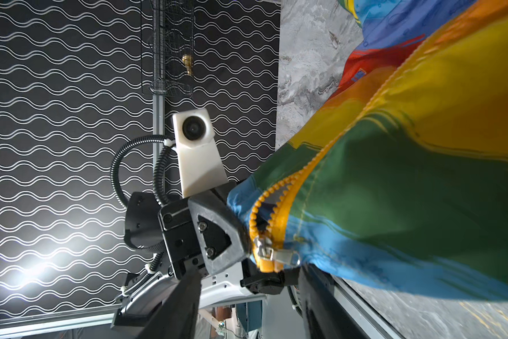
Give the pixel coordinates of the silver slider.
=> (x=264, y=248)
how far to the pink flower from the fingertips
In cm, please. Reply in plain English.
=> This photo doesn't show any pink flower.
